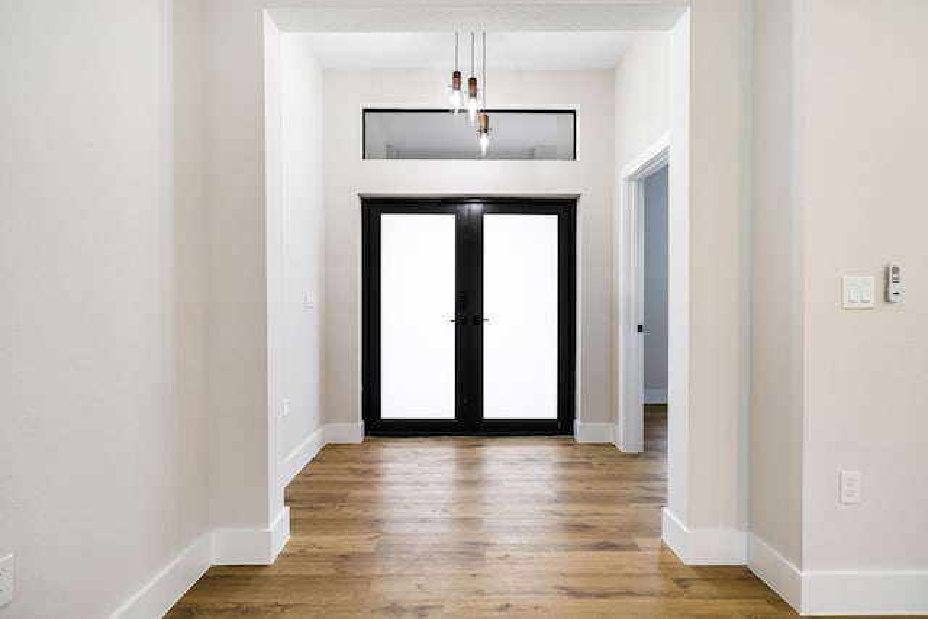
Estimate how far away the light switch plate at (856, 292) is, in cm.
190.8
